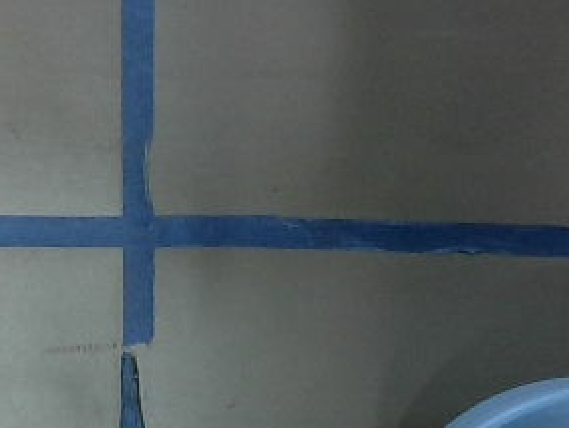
distance camera to the spot at (410,116) = 298 millimeters
range the spot at (410,116) to the spot at (233,64) = 58 millimeters
camera-to-spot at (233,64) distance = 292 millimeters
Distance (the spot at (311,271), the spot at (50,331)) = 88 millimeters
camera range to the spot at (311,271) = 302 millimeters
direct distance the spot at (60,92)–the spot at (520,190) = 149 millimeters
camera-to-spot at (50,331) distance = 297 millimeters
